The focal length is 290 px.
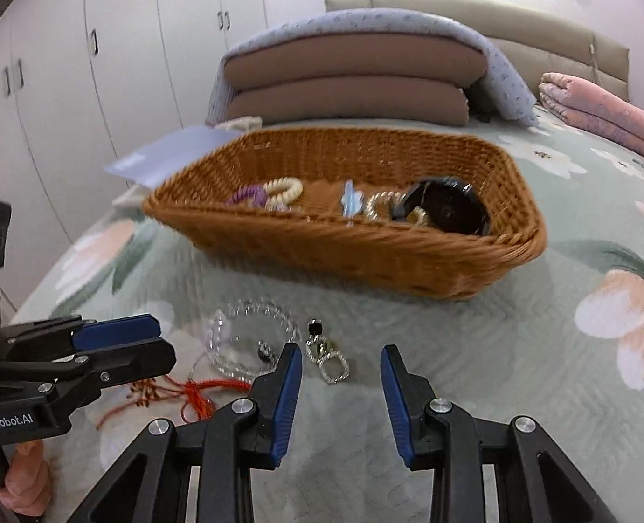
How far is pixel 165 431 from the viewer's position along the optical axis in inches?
2.42

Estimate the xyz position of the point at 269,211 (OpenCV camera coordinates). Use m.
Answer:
(-0.028, -0.027, 0.150)

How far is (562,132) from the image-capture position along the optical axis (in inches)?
22.18

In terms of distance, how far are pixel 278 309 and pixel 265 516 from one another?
0.124m

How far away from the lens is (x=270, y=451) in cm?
6.2

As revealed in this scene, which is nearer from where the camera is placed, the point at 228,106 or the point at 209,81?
the point at 228,106

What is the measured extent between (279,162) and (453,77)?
1.553 ft

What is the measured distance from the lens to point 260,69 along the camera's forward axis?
1.891 feet

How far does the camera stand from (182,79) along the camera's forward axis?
111.1 centimetres

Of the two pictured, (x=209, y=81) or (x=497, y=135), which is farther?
(x=209, y=81)

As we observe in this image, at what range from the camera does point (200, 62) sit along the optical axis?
116.5 cm

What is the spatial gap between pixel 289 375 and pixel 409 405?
0.141 feet

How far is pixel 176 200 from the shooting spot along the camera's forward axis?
0.230 metres

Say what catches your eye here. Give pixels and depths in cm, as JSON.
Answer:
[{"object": "small metal earrings", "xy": [326, 355], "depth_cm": 14.7}, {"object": "wicker basket", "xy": [342, 258], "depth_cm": 16.2}]

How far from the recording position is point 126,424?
12.3 centimetres

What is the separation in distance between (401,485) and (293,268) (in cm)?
15.6

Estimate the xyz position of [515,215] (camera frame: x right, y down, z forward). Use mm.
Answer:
(112, -29, 138)

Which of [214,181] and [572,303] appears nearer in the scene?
[572,303]
